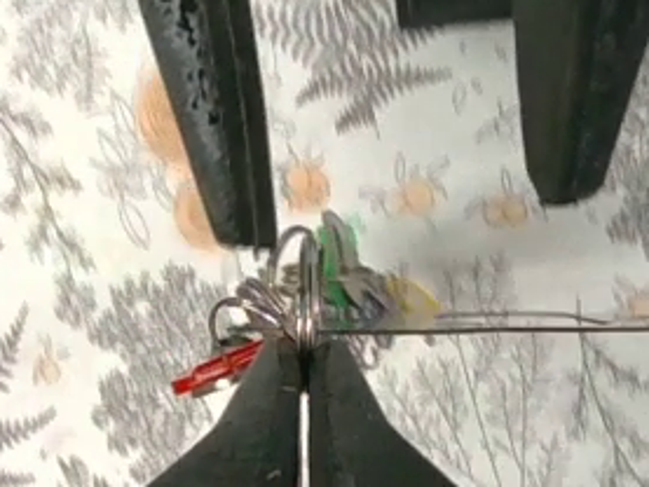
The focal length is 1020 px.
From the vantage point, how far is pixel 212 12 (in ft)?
0.317

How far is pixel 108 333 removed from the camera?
403 mm

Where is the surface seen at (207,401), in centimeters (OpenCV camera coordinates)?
(-4.6, 6.2, 39.7)

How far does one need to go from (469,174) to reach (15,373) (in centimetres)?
19.8

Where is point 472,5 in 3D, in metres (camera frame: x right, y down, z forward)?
(0.054, -0.088, 0.374)

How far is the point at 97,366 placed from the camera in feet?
1.324

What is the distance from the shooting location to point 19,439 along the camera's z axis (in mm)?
406

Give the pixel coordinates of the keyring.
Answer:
(528, 324)

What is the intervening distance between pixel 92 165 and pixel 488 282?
164mm

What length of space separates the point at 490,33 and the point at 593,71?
29.7 centimetres

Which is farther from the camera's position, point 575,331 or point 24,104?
point 24,104

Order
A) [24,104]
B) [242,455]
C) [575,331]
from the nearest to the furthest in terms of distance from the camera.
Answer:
[242,455] → [575,331] → [24,104]

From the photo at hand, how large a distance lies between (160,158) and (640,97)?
18.7 cm

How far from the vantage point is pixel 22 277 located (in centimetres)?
40.8

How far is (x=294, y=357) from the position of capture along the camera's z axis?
0.437ft

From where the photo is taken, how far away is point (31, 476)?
404mm

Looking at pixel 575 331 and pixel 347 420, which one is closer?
pixel 347 420

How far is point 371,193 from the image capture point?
39.4 centimetres
